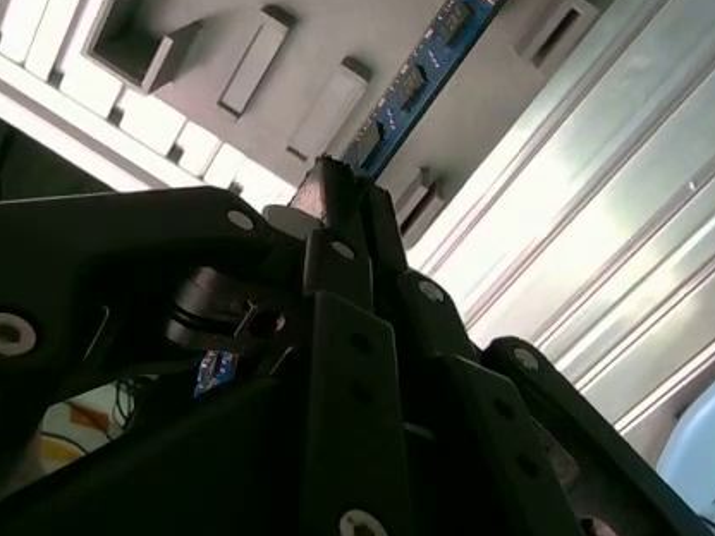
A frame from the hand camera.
1. Please determine whether the point at (121,208) is closer to the camera than the point at (666,220). Reply YES or NO.
YES.
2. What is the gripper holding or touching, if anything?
The gripper's tips appear to be gripping the end of a blue circuit board.
3. What's the distance from my viewpoint to the point at (329,55) in cm?
34.2
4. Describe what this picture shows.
A black robotic gripper reaches toward a blue circuit board over a grey surface with raised slots, with ridged, shiny metallic-looking material to the right.
5. Camera distance of the point at (501,279) in cm?
39.8
6. Is the spot located at (428,66) less than 7 centimetres out from the lens? Reply YES or NO.
NO.
